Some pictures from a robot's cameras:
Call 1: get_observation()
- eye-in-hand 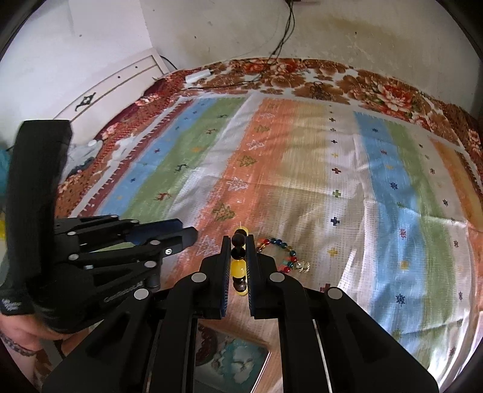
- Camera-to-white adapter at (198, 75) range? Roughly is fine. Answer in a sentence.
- The white adapter at (198, 75) lies at roughly 83 centimetres from the camera.
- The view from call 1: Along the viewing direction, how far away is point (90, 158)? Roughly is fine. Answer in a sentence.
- The distance from the camera to point (90, 158) comes out to 53 centimetres.
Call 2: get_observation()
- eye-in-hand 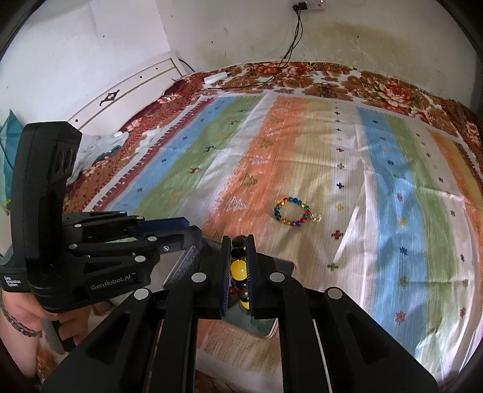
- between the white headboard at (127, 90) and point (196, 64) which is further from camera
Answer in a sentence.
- Ranking the white headboard at (127, 90) and point (196, 64) by depth, the farther comes out as point (196, 64).
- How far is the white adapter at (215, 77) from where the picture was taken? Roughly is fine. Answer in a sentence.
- The white adapter at (215, 77) is at a depth of 93 centimetres.
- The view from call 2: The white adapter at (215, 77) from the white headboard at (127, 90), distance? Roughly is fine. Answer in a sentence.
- Taking depth into account, the white adapter at (215, 77) and the white headboard at (127, 90) are 54 centimetres apart.
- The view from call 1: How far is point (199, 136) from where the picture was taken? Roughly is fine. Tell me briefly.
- The camera depth at point (199, 136) is 49 centimetres.
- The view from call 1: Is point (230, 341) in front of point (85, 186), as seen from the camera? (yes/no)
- yes
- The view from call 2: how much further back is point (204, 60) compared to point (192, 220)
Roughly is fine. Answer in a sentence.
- With point (192, 220) set to zero depth, point (204, 60) sits at 66 centimetres.
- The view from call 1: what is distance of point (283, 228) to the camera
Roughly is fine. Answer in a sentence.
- Relative to the camera, point (283, 228) sits at a depth of 29 centimetres.
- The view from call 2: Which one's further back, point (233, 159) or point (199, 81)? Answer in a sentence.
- When point (233, 159) and point (199, 81) are compared by camera distance, the farther is point (199, 81).
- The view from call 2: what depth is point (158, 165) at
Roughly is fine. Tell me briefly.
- Point (158, 165) sits 49 centimetres from the camera.
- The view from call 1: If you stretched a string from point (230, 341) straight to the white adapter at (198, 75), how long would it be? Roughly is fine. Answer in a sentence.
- In the real scene, point (230, 341) and the white adapter at (198, 75) are separated by 109 centimetres, point to point.
